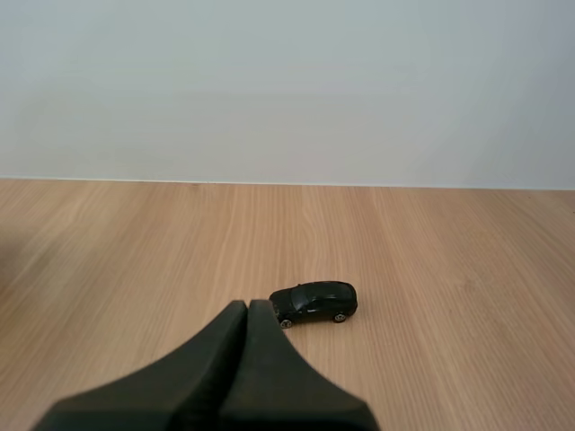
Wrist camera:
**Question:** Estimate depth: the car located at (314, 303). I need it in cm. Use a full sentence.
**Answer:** The camera's distance to the car located at (314, 303) comes out to 25.5 centimeters.

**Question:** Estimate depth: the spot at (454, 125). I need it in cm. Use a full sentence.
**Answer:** The camera's distance to the spot at (454, 125) comes out to 38.6 centimeters.

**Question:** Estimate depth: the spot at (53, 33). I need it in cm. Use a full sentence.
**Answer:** The camera's distance to the spot at (53, 33) comes out to 33.0 centimeters.

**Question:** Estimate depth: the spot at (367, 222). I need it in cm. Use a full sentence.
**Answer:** The camera's distance to the spot at (367, 222) comes out to 37.0 centimeters.

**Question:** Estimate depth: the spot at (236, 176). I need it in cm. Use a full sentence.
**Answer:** The camera's distance to the spot at (236, 176) comes out to 42.5 centimeters.

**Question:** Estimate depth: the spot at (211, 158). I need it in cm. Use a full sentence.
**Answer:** The camera's distance to the spot at (211, 158) comes out to 41.0 centimeters.

